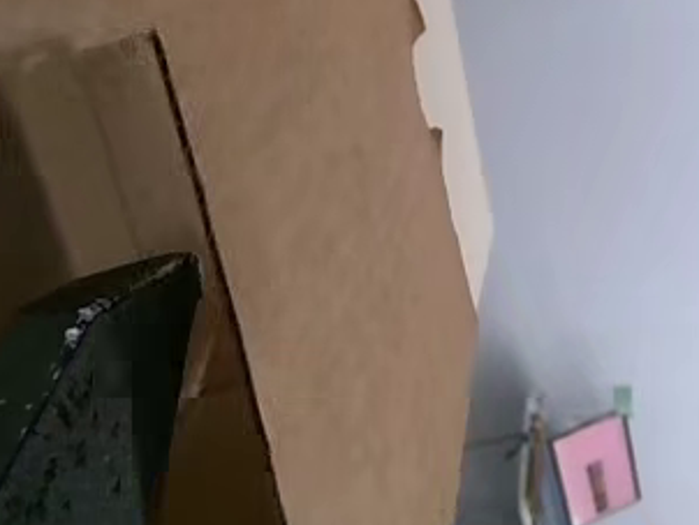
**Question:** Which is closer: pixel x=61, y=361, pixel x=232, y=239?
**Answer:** Pixel x=61, y=361 is closest.

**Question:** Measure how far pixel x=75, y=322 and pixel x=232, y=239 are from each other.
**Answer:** I get 21 millimeters.

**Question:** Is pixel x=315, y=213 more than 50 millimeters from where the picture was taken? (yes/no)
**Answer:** yes

